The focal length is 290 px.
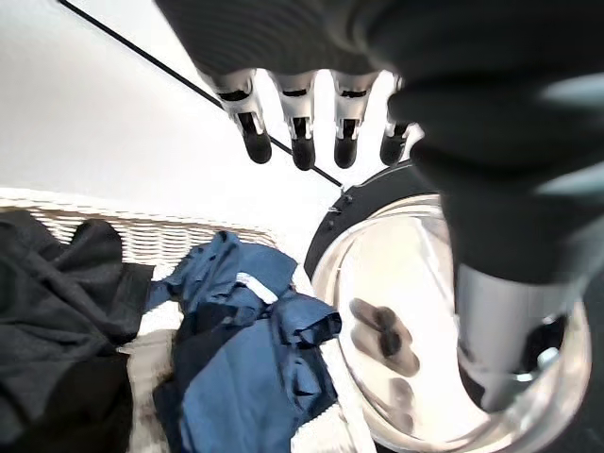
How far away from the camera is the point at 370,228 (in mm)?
421

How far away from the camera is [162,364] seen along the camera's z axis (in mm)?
270

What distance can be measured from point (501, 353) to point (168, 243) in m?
0.320

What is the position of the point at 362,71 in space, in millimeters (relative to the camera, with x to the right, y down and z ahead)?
(14, -45, 77)

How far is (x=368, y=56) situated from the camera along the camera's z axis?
0.062 m

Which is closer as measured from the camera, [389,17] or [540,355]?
[389,17]

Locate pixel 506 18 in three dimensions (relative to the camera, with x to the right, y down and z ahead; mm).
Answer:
(27, -31, 41)

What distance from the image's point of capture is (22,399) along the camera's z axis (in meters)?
0.170

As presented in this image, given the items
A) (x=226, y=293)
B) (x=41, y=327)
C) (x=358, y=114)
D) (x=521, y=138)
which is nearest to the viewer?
(x=521, y=138)

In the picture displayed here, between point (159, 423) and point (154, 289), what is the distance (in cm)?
12.0

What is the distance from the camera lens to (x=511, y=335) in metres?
0.081

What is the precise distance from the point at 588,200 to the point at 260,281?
11.16 inches

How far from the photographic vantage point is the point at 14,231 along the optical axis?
0.210 metres

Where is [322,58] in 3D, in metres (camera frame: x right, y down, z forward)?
(0.003, -0.045, 0.072)

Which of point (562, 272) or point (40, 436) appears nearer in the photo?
point (562, 272)

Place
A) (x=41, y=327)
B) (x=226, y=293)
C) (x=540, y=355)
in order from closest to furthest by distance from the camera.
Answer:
(x=540, y=355) → (x=41, y=327) → (x=226, y=293)

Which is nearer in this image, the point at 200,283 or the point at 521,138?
the point at 521,138

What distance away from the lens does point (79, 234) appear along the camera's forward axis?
254 millimetres

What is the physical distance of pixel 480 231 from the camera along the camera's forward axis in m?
0.066

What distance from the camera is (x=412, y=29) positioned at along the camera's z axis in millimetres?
49

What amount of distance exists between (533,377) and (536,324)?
0.027 meters

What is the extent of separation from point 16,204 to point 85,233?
0.050 m

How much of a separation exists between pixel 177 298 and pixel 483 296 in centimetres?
29.6
